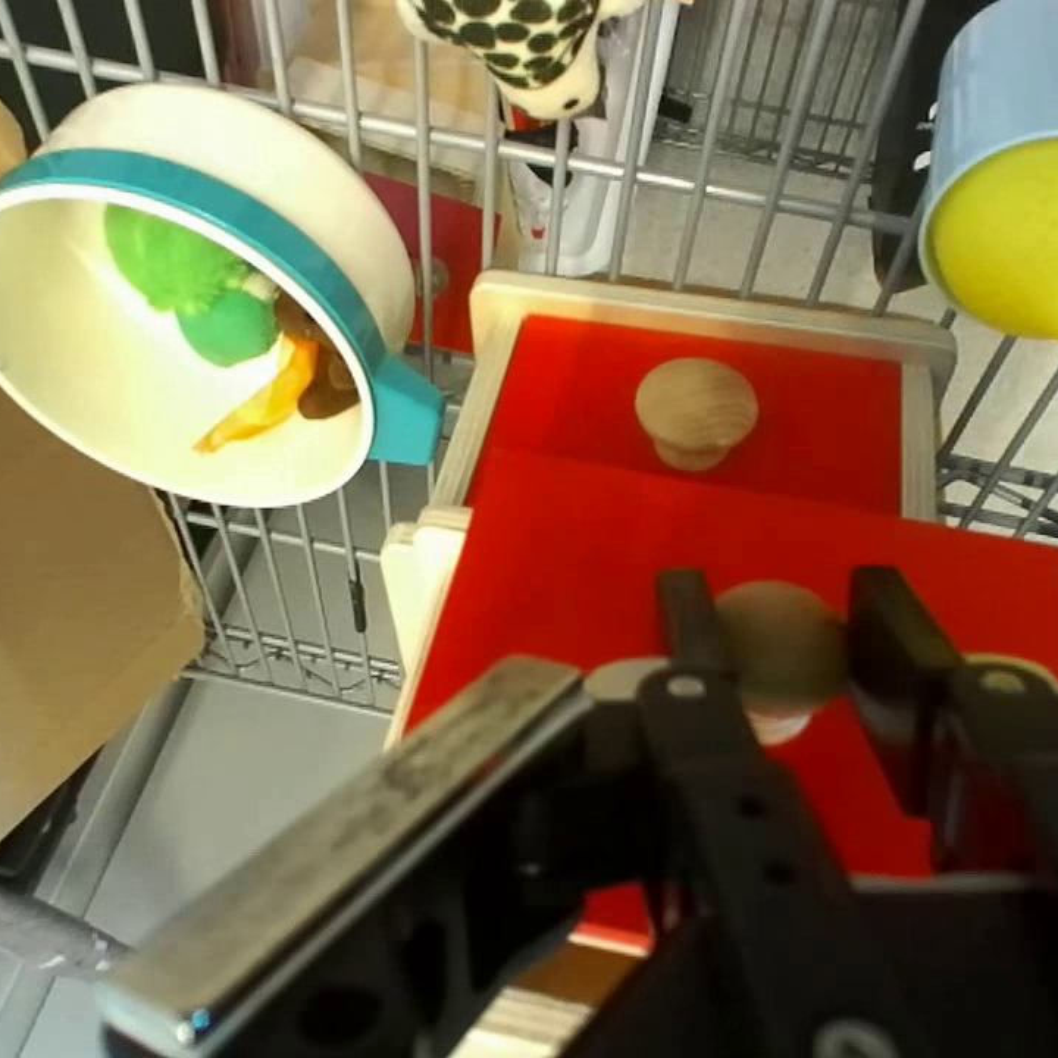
Keeping the yellow-topped cup where it is, which way must the round wooden knob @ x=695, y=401 be moved to reach it, right or left? Format: JSON
=> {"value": "right"}
depth check: moving the round wooden knob to the yellow-topped cup, does it go closer to the camera or farther from it? Format: JSON
=> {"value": "closer"}
Would a finger opening of 2 in be too small for the round wooden knob? Format: JSON
=> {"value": false}
